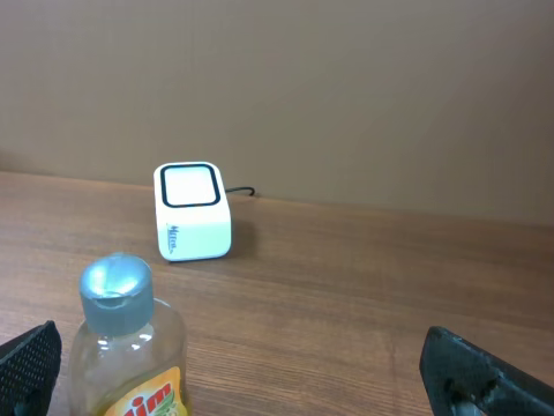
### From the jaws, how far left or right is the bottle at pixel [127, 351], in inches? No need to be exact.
2 inches left

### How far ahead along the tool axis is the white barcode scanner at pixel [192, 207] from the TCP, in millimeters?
350 millimeters

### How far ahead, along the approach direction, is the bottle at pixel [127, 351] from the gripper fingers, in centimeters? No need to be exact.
5 centimeters

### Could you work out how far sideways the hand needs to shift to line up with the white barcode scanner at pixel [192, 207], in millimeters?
63 millimeters left

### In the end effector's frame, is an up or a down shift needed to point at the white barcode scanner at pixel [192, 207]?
down

